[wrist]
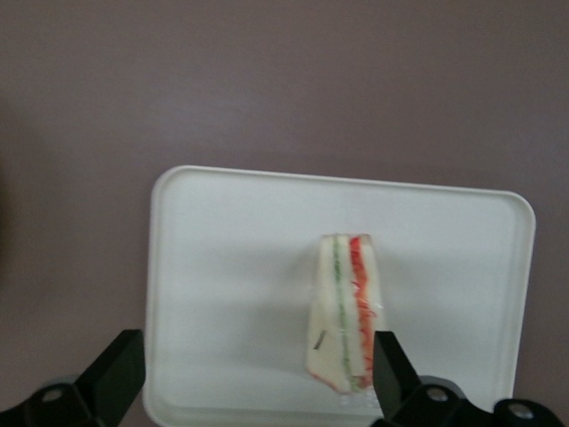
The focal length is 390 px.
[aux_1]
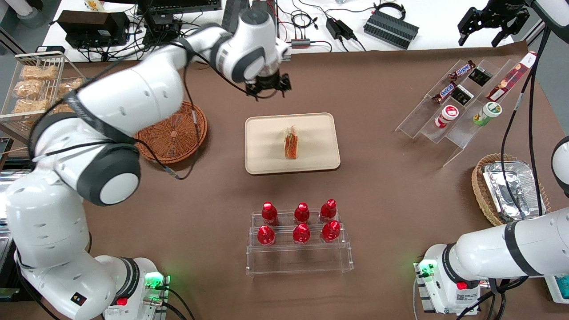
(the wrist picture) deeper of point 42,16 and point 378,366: point 42,16
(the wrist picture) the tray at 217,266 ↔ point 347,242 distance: 13.1 cm
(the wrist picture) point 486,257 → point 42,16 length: 48.9 cm
